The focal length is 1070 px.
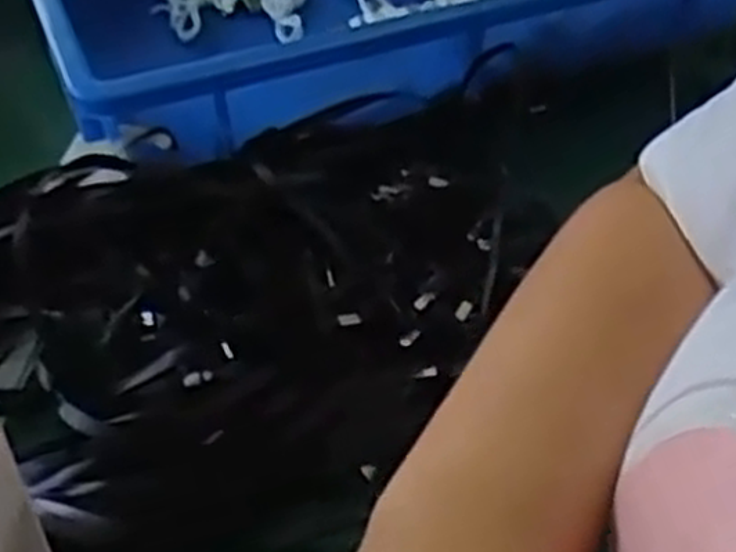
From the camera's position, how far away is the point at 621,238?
38.5 centimetres

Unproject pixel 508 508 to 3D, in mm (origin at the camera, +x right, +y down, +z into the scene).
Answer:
(36, 58, 268)

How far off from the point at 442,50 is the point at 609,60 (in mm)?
123

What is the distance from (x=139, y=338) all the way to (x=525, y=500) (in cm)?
26.0

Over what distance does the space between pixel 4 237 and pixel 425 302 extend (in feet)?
0.641

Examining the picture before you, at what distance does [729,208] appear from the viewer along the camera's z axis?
0.345 metres

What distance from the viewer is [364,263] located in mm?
521

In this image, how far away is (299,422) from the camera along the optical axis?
45.9cm

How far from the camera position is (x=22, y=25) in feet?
2.431

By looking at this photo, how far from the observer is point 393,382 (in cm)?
47.7

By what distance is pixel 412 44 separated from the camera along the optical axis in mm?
566

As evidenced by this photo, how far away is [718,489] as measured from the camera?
23.6 centimetres

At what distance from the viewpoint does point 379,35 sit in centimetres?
55.7

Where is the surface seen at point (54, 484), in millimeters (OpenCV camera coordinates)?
(-117, 78, 414)

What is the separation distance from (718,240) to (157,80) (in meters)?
0.290

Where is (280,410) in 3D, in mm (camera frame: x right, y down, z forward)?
(-36, 57, 460)
